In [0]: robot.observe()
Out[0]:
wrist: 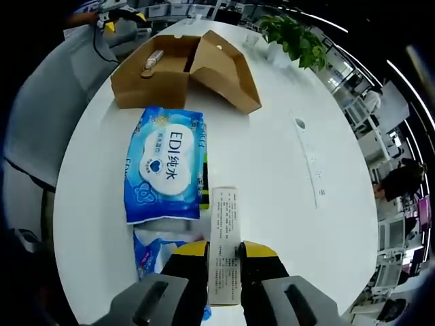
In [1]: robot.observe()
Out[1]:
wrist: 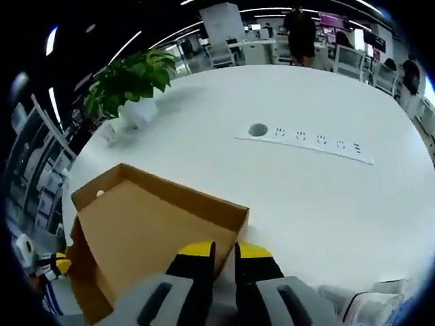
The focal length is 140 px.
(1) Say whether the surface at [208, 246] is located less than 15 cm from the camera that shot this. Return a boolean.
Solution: True
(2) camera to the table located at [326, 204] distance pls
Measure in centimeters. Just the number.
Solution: 16.1
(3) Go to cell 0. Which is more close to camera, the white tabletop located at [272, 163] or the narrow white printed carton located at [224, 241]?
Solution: narrow white printed carton
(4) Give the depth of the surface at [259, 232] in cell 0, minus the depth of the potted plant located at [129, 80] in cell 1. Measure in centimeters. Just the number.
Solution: -8.7
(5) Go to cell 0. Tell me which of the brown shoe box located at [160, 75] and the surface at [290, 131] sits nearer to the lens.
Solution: brown shoe box located at [160, 75]
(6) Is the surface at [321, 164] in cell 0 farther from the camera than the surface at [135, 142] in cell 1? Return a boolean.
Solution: False
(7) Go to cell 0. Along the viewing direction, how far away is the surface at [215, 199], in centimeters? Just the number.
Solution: 13.7
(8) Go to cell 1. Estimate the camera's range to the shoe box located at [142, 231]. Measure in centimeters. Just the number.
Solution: 17.2
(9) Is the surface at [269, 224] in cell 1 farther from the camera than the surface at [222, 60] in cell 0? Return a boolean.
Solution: False
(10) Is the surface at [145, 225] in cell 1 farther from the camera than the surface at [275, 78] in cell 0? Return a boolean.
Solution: False
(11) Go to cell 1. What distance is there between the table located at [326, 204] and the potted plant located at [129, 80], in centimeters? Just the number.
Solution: 57.2
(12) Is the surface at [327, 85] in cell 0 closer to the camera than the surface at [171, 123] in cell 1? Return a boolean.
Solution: False
